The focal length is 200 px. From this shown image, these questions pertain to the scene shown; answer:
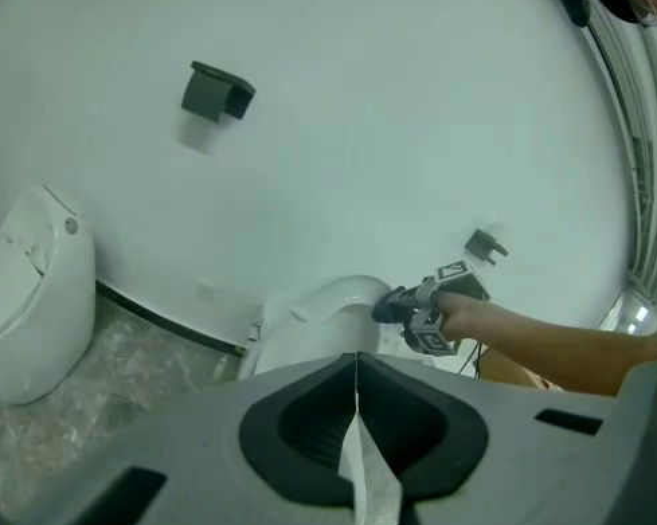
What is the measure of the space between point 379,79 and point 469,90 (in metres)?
0.344

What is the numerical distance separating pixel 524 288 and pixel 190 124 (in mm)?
1824

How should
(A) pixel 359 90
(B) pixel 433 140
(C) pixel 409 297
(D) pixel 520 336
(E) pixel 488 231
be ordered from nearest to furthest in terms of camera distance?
(D) pixel 520 336 < (C) pixel 409 297 < (A) pixel 359 90 < (B) pixel 433 140 < (E) pixel 488 231

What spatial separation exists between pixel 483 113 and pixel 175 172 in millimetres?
1115

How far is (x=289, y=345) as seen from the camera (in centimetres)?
48.4

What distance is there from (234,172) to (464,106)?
0.823 m

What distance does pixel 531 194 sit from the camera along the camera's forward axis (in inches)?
26.10

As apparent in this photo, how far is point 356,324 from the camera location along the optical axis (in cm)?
50.7

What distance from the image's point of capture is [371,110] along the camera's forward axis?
52.9 cm

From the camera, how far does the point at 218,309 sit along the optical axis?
836 mm

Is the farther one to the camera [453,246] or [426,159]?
[453,246]

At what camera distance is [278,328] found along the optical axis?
1.505 ft

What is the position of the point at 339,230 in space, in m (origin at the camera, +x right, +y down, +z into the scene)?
(0.037, -0.114, 0.708)

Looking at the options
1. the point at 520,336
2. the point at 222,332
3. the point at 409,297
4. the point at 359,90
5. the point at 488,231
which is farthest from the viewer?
the point at 222,332

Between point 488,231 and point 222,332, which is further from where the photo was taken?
point 222,332

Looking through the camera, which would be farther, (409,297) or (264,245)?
(264,245)

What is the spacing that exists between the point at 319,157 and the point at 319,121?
0.112m

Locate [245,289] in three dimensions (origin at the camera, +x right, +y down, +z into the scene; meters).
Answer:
(-0.335, 0.109, 0.796)

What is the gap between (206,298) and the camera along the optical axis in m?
0.806

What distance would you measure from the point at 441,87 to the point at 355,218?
55.2cm

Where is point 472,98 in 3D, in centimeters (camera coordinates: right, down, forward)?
(50.0, -58.9, 49.2)

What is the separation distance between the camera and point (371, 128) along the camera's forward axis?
55.5 cm

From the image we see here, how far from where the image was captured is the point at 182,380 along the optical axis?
0.736 m
